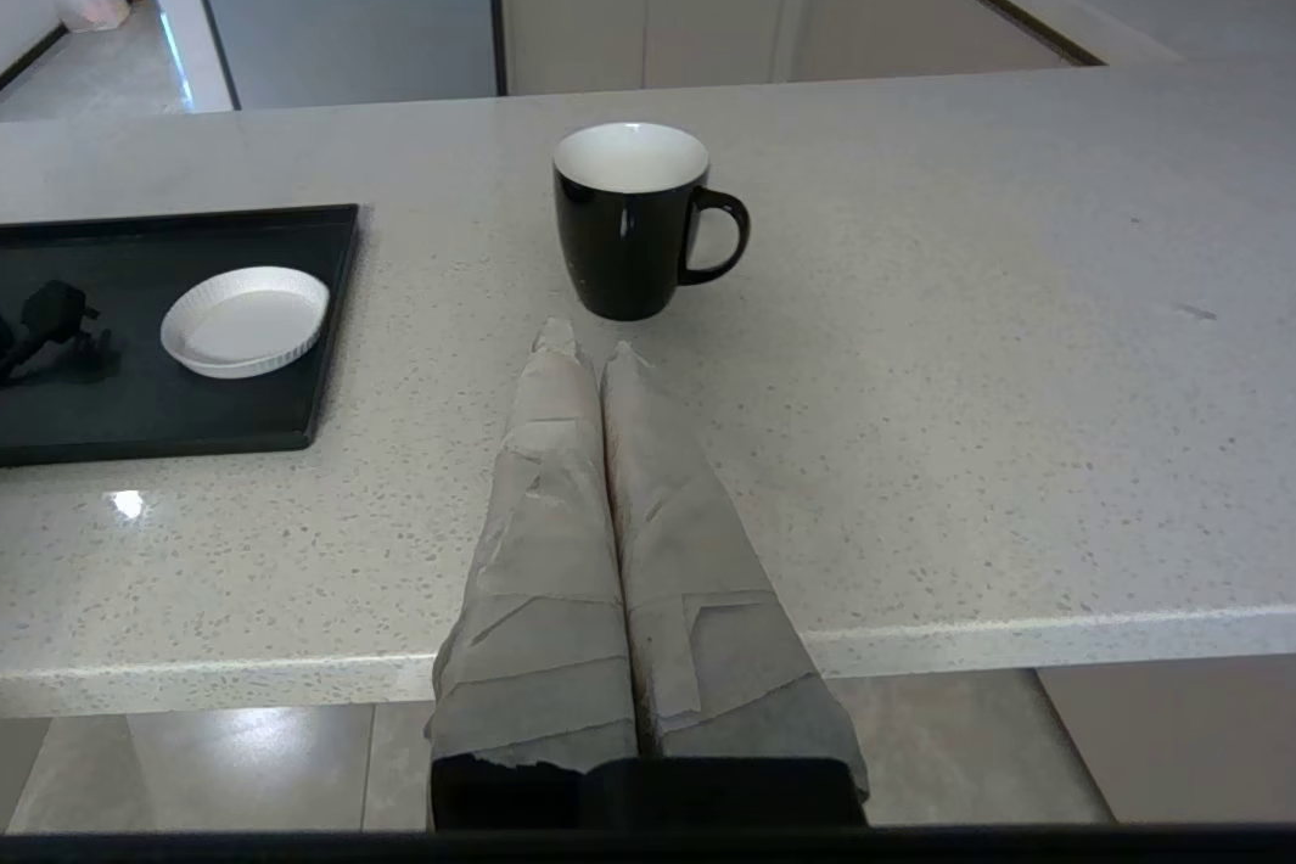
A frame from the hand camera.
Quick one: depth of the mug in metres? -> About 0.426 m from the camera.
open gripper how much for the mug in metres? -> I'd estimate 0.091 m.
